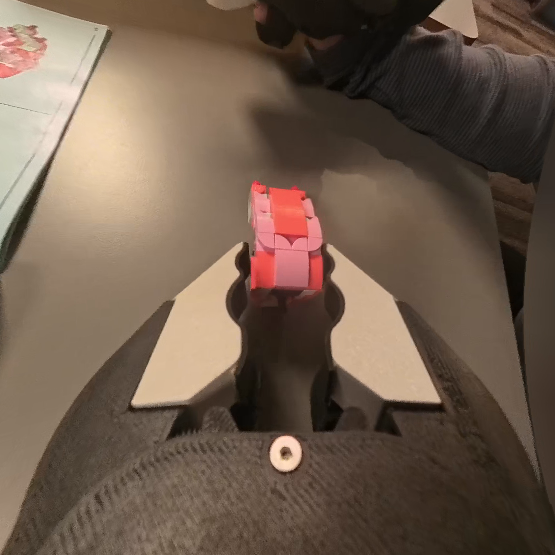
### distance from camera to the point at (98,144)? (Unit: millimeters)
The z-distance from the camera to the point at (98,144) is 168 millimeters.

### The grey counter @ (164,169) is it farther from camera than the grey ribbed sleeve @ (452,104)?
No

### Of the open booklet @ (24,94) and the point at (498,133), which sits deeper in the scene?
Between the point at (498,133) and the open booklet @ (24,94), the one that lies farther from the camera is the point at (498,133).

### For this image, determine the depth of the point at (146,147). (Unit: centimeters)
The point at (146,147) lies at roughly 17.5 centimeters from the camera.

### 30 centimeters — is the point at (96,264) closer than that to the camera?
Yes

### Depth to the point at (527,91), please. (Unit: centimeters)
Seen from the camera, the point at (527,91) lies at a depth of 21.5 centimeters.

